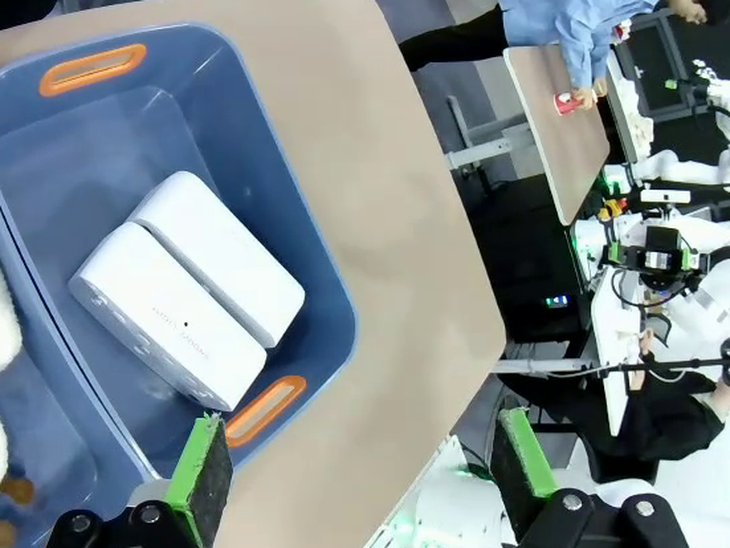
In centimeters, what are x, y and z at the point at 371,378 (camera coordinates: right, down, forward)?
(0.7, 10.5, 47.6)

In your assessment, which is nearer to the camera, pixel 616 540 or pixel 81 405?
pixel 616 540

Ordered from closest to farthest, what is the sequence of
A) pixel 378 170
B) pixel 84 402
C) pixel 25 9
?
pixel 84 402 → pixel 25 9 → pixel 378 170

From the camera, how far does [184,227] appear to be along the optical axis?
29.2 centimetres

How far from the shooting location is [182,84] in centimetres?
35.7

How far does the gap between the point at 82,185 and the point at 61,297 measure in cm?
8.3

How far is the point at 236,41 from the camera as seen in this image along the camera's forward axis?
42.0 centimetres

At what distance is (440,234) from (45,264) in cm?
44.0

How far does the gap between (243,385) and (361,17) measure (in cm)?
47.2

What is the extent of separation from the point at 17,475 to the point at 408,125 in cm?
54.3

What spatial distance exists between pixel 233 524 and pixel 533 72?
1237 millimetres

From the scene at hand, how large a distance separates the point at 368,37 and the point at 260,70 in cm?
18.7

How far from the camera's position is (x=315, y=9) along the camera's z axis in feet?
1.634

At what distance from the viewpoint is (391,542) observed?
2.161ft

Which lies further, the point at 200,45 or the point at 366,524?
the point at 366,524

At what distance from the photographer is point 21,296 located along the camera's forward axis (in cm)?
21.1

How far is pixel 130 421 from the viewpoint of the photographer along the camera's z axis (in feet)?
0.994

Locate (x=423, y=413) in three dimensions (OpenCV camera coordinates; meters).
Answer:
(0.066, 0.156, 0.523)

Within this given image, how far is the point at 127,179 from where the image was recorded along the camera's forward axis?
0.330m

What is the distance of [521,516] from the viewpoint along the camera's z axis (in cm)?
10.5

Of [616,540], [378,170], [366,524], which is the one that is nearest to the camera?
[616,540]

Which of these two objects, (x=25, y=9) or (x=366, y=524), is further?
(x=366, y=524)

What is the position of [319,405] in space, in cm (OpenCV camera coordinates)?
(-4.1, 12.0, 42.7)
